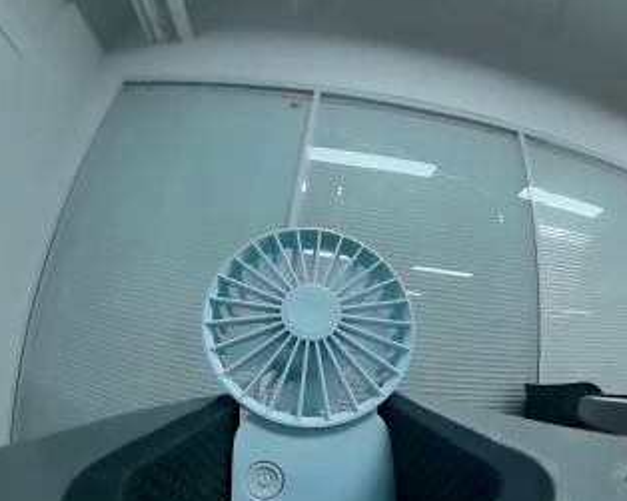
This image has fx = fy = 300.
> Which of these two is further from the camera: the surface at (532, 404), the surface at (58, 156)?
surface at (58, 156)
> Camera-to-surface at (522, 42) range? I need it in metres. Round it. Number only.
1.7
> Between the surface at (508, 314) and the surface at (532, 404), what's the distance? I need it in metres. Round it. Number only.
0.4
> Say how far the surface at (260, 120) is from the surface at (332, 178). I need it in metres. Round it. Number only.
0.5
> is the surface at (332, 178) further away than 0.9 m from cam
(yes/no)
Yes
